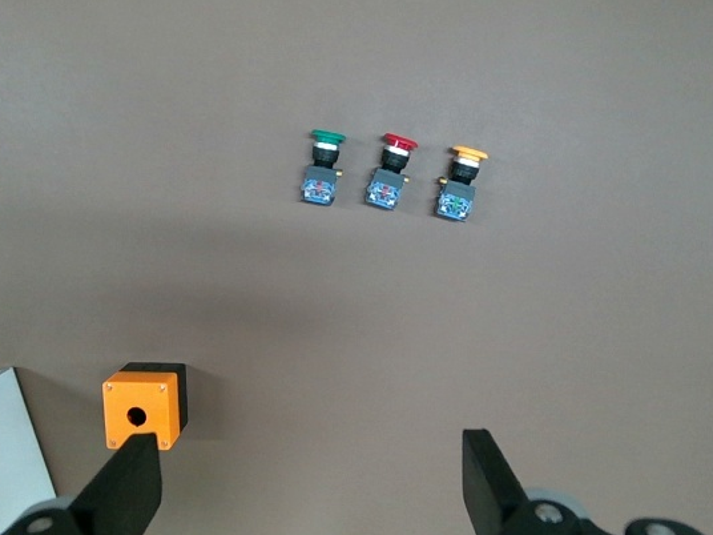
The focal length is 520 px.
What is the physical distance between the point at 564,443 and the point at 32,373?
65.4 centimetres

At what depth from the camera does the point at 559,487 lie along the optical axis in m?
0.64

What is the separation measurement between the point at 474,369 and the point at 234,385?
0.941 feet

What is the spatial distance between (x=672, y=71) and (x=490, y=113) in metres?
0.20

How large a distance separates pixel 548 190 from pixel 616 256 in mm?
110

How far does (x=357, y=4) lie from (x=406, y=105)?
0.392 ft

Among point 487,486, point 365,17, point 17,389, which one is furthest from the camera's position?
point 17,389

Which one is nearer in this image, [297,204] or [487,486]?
[487,486]

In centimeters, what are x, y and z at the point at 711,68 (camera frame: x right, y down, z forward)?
(38.3, -21.5, 55.3)

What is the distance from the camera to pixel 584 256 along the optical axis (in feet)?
1.94

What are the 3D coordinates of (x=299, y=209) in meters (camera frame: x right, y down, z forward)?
(-0.064, -0.066, 0.583)

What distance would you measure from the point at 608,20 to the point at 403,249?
0.33 meters

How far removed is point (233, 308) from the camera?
60.4 cm

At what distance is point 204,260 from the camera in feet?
1.95

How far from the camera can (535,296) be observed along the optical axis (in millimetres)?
599

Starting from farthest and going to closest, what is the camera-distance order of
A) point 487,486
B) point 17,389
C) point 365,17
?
point 17,389, point 365,17, point 487,486

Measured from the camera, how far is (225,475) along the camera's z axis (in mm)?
643

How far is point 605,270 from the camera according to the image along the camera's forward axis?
0.59 meters

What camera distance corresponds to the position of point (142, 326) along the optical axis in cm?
60.9

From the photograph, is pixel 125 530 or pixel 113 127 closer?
pixel 125 530

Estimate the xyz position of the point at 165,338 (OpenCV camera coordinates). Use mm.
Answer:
(-228, 85, 611)

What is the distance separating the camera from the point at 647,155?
0.57 m
